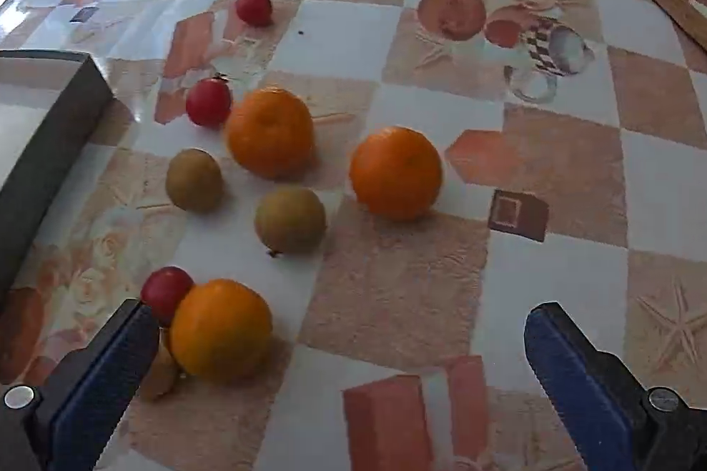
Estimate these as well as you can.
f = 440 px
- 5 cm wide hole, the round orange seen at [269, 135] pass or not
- Yep
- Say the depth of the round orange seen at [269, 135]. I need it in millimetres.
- 172 mm
